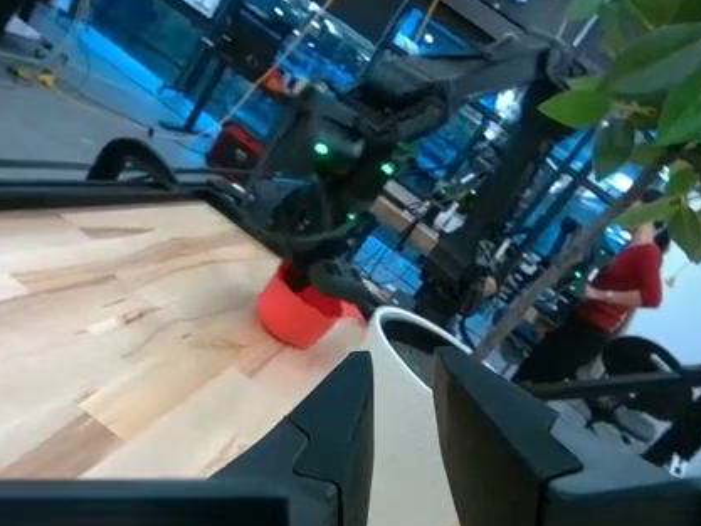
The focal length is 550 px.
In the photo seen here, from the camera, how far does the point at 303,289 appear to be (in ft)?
1.893

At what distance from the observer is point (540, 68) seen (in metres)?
0.590

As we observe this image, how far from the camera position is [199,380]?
0.416 metres

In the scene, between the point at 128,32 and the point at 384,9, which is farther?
the point at 128,32

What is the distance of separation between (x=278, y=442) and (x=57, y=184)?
1.756ft

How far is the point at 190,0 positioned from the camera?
395.0 cm

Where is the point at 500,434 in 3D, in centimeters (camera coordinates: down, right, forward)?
(2.2, 1.9, 6.8)

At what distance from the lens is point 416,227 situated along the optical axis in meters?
2.041

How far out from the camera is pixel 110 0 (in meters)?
4.106

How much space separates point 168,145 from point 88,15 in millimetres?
1407

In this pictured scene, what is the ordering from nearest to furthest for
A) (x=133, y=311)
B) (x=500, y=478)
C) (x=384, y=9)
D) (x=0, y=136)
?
(x=500, y=478) < (x=133, y=311) < (x=0, y=136) < (x=384, y=9)

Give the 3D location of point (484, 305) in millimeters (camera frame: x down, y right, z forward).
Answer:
(58, 186, 752)

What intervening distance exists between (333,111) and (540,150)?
0.307 metres

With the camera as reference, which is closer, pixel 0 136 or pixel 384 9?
pixel 0 136

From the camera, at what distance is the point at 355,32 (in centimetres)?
373.0

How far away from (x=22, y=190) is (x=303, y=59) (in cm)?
361.7

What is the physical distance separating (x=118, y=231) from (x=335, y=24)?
3.582 m

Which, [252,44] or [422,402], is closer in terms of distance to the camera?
[422,402]

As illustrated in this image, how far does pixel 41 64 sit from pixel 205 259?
3.677 meters

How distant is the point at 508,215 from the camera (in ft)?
2.309

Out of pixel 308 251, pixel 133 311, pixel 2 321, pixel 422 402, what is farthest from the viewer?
pixel 308 251

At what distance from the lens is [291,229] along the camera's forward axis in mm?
519

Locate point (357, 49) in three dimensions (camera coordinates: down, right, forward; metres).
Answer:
(-1.456, 0.046, 3.749)
